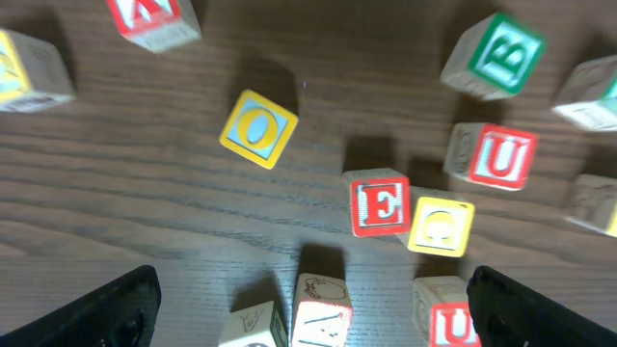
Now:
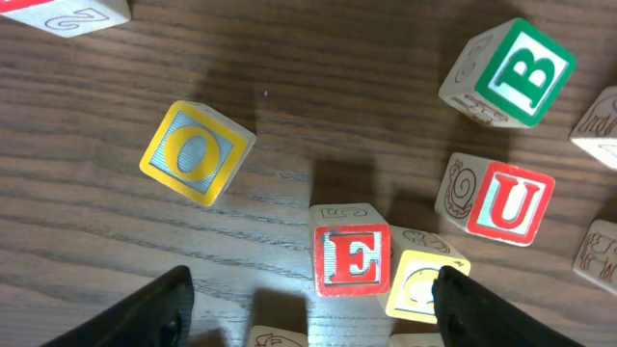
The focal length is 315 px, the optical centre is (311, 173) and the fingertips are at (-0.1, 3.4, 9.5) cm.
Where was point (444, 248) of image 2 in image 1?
[453, 197]
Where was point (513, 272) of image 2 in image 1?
[513, 222]
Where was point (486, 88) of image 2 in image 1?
[475, 68]
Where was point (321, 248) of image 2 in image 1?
[355, 198]
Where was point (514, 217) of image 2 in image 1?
[506, 167]
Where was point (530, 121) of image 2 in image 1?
[513, 90]
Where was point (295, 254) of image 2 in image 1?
[332, 213]
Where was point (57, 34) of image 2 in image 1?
[149, 49]
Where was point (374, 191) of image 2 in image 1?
[394, 158]
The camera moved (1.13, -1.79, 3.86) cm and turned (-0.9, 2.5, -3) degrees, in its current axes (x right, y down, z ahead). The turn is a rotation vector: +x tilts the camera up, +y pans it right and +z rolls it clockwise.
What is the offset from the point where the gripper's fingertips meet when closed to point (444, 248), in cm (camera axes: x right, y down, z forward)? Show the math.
Match in image 1: (453, 197)
Lens distortion: small
Corrected for the turn = (453, 197) rotated by (0.9, -2.5, 3) degrees = (435, 199)
Shift in y = 199 - 248 = -49 px
Pixels from centre = 199 - 173 = 26 px
Depth = (focal length * move down - pixels from centre * move ahead) / shift = (315 * (-1.79) - 26 * 3.86) / (-49) = (-563.85 - 100.36) / (-49) = -664.21 / (-49) = 13.6 cm
Right of the camera = (x - centre x) * depth / focal length = (444 - 311) * 13.6 / 315 = 5.7 cm
Down from the camera = (y - centre y) * depth / focal length = (248 - 173) * 13.6 / 315 = 3.2 cm
From the fingertips = (right, down, depth) - fingertips = (5.7, 3.2, 13.6) - (-0.1, 3.4, 9.5) = (5.8, -0.2, 4.1) cm
Between the fingers? no
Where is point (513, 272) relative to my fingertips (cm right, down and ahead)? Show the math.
Match in image 1: (513, 222)
Lens distortion: small
Corrected for the turn = (513, 222) rotated by (0.9, -2.5, 3) degrees = (491, 226)
Shift in y = 226 - 272 = -46 px
Pixels from centre = 226 - 173 = 53 px
Depth = (focal length * move down - pixels from centre * move ahead) / shift = (315 * (-1.79) - 53 * 3.86) / (-46) = (-563.85 - 204.58) / (-46) = -768.43 / (-46) = 16.7 cm
Right of the camera: about 10.9 cm
Down from the camera: about 5.3 cm
From the fingertips = (right, down, depth) - fingertips = (10.9, 5.3, 16.7) - (-0.1, 3.4, 9.5) = (11.0, 1.9, 7.2) cm
Between the fingers? no
